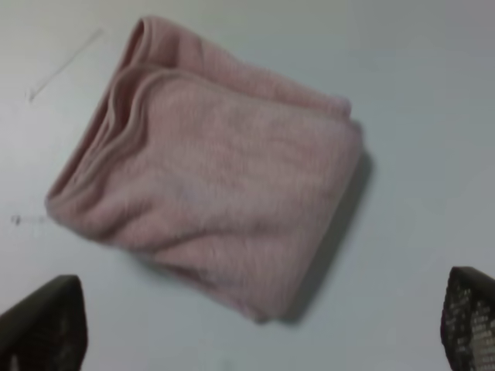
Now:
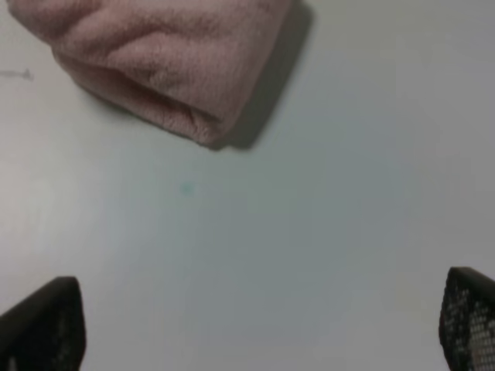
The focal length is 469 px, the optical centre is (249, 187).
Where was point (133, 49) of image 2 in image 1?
[184, 251]
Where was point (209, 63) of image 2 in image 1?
[265, 267]
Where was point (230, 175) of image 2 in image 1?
[275, 355]
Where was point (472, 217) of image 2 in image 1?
out of view
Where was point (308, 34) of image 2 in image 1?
[364, 183]
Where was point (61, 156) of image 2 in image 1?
[100, 326]
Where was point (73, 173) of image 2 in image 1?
[113, 347]
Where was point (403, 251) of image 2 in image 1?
out of view
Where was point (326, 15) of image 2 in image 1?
[385, 161]
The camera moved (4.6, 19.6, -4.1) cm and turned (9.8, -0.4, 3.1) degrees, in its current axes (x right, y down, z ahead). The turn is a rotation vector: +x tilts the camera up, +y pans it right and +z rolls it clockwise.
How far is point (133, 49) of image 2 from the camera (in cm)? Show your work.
Same point in image 1: (184, 251)
Lens distortion: small
With the camera's turn undone = (184, 251) rotated by (-9.8, 0.4, -3.1) degrees = (191, 339)
Parallax in y = 339 − 49 = 290 px
Pixels from centre = 339 − 187 = 152 px
Depth = (focal length × move down − pixels from centre × move ahead) ÷ parallax = (469 × 19.6 − 152 × (-4.1)) ÷ 290 = (9192.4 − (-623.2)) ÷ 290 = 9815.6 ÷ 290 = 33.8 cm
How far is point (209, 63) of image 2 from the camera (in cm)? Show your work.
Same point in image 1: (265, 267)
Lens distortion: small
With the camera's turn undone = (265, 267) rotated by (-9.8, 0.4, -3.1) degrees = (276, 352)
Parallax in y = 352 − 63 = 289 px
Pixels from centre = 352 − 187 = 165 px
Depth = (focal length × move down − pixels from centre × move ahead) ÷ parallax = (469 × 19.6 − 165 × (-4.1)) ÷ 289 = (9192.4 − (-676.5)) ÷ 289 = 9868.9 ÷ 289 = 34.1 cm
